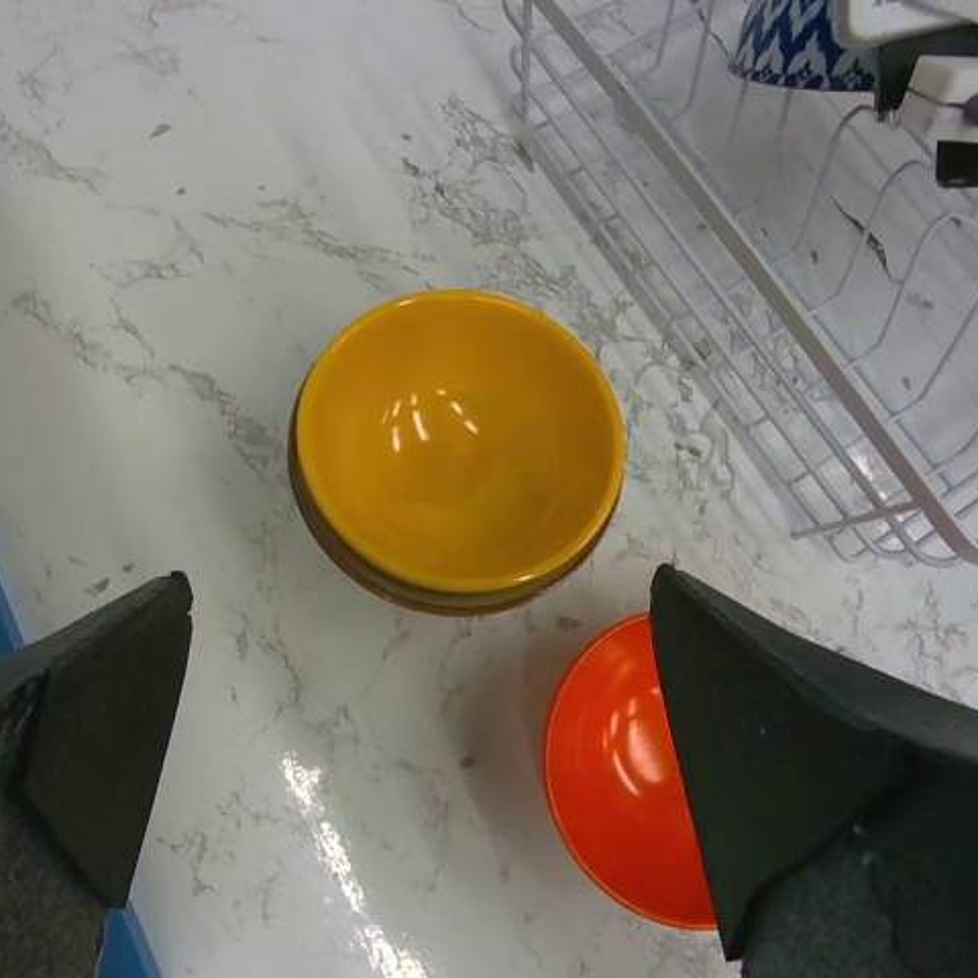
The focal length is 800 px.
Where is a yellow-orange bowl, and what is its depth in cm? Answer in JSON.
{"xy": [457, 439], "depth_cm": 30.4}
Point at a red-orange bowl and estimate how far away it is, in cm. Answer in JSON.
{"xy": [630, 779], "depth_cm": 31.5}
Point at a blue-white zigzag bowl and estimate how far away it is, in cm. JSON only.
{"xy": [803, 37], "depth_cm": 31.1}
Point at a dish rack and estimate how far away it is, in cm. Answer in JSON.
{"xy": [722, 306], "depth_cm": 39.7}
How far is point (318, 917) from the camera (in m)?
0.322
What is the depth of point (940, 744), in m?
0.070
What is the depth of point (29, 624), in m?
0.344
